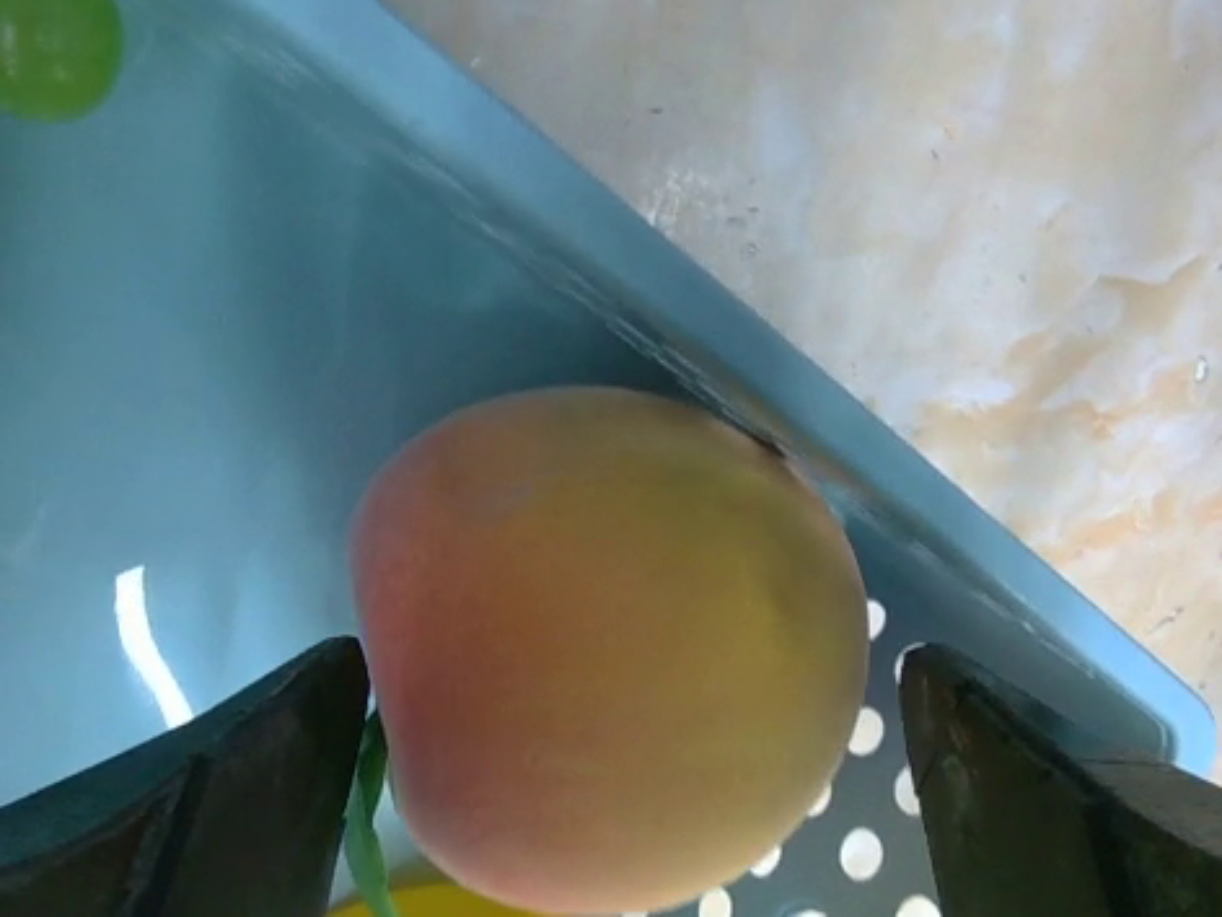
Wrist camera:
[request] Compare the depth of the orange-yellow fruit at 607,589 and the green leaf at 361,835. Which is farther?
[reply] That's the green leaf.
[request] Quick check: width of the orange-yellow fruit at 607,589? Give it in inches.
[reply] It measures about 2.5 in.
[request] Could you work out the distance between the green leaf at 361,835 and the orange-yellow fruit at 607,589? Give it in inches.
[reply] Roughly 2.4 in.
